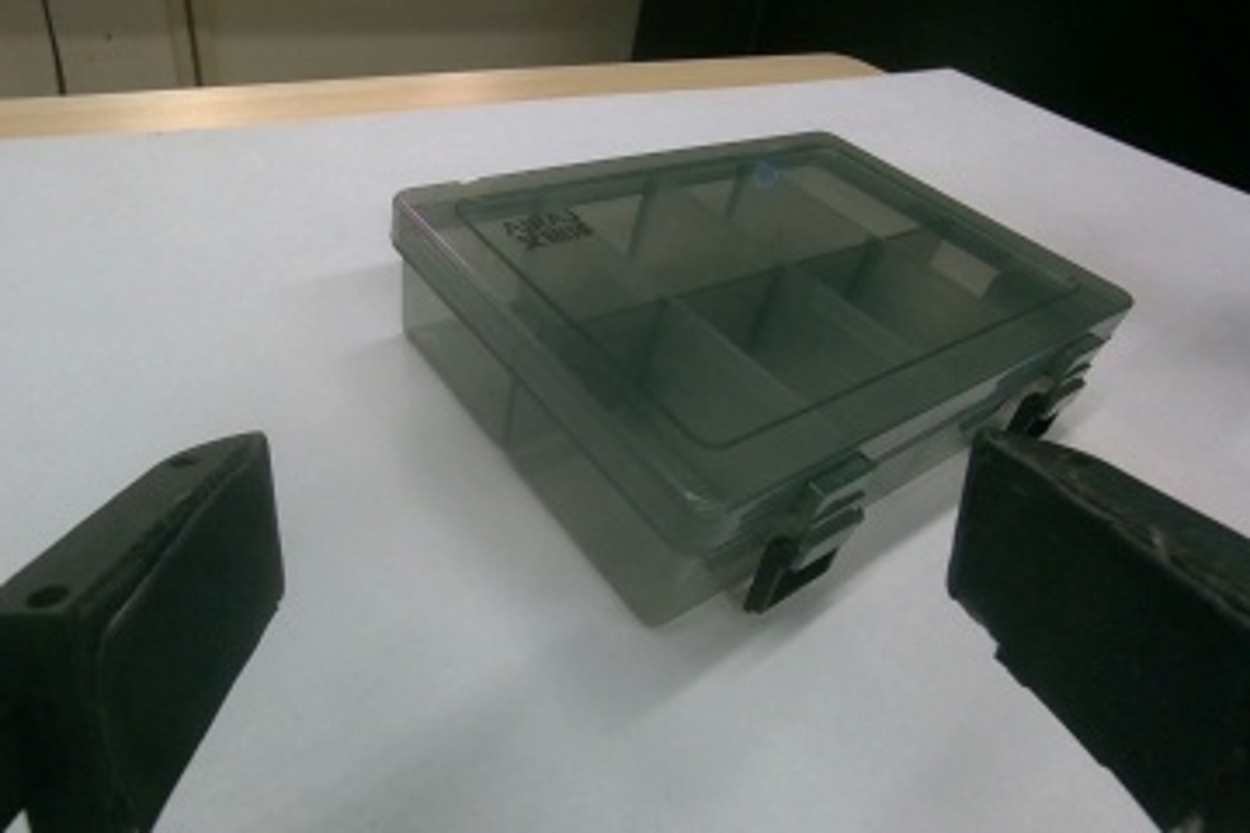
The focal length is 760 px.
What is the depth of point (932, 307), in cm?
22.7
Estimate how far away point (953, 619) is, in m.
0.19
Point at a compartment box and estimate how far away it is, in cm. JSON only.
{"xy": [633, 317], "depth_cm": 19.0}
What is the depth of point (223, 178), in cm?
29.6
